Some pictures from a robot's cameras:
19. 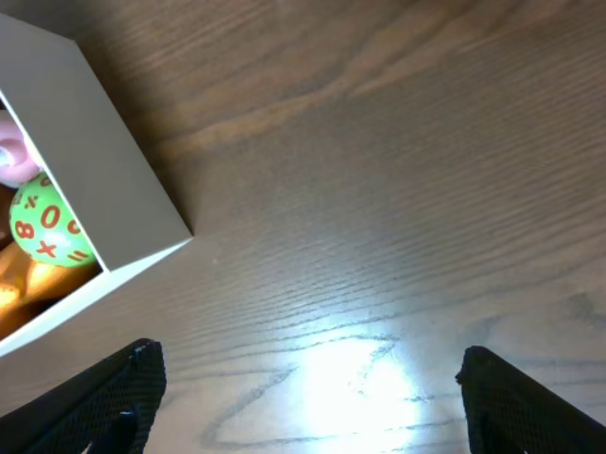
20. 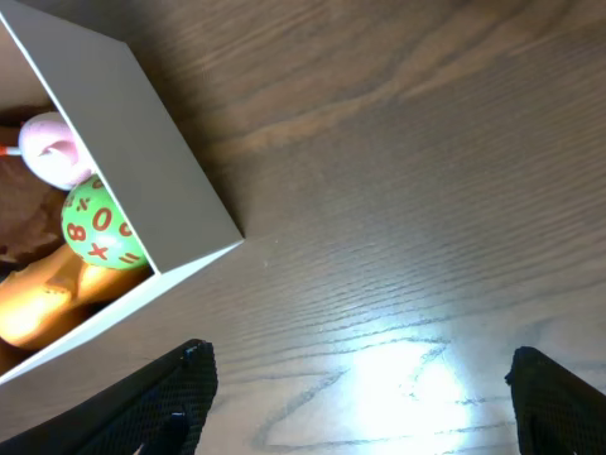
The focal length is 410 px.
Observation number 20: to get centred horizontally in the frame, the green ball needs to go right.
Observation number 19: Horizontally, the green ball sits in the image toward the left.
